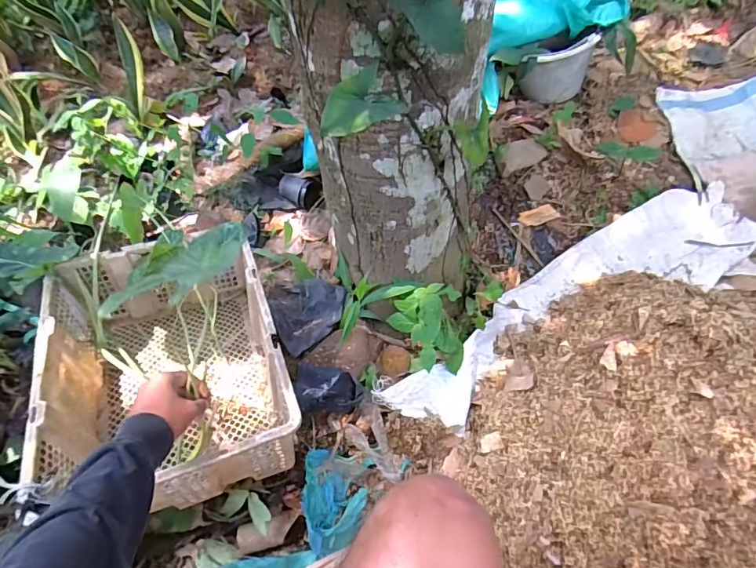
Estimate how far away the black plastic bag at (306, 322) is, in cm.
97.1
